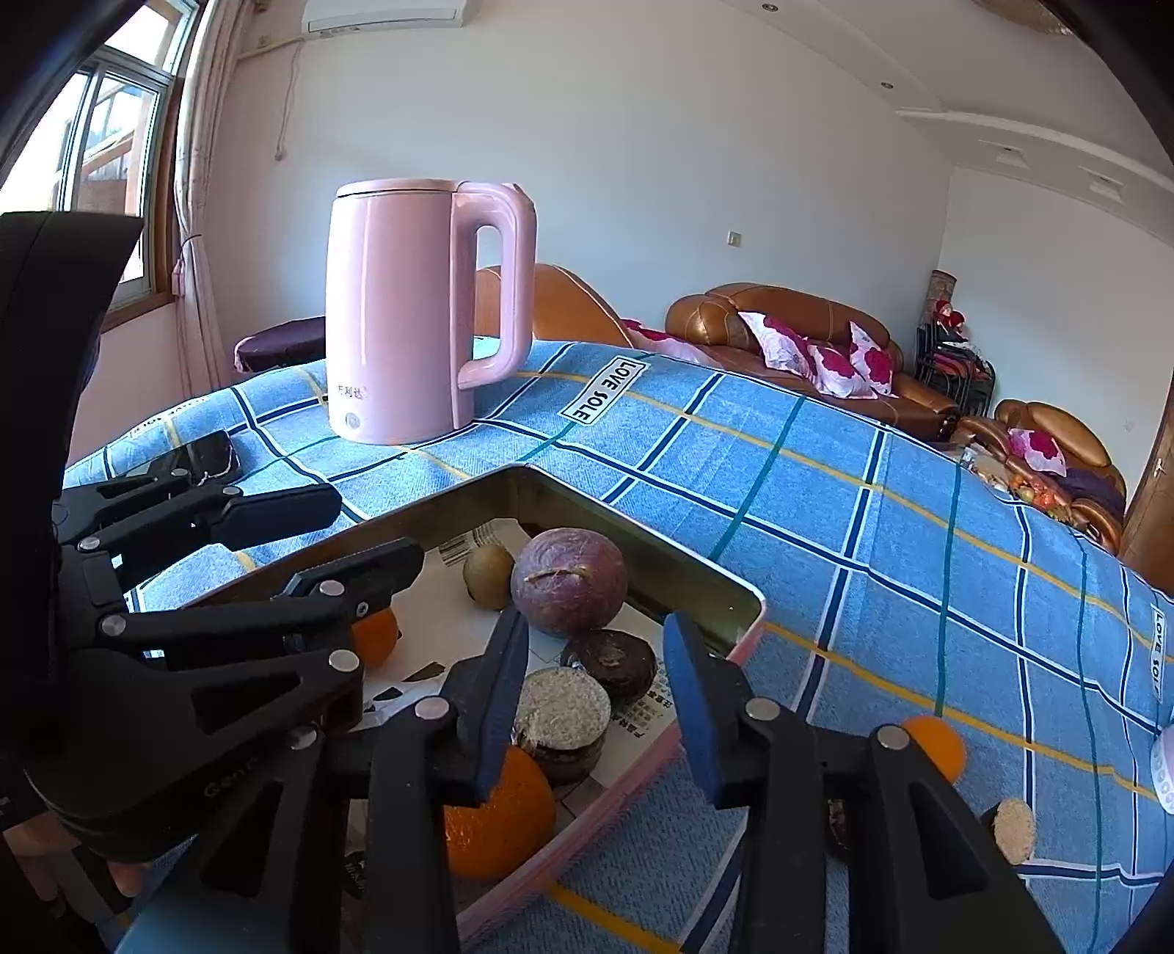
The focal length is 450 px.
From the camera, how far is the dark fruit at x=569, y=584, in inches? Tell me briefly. Roughly 6.7in.
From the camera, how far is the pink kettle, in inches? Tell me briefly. Roughly 10.7in.
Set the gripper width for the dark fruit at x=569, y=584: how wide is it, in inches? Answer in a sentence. It measures about 1.9in.
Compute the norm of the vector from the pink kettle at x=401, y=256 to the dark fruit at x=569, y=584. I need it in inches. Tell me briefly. ~10.6in
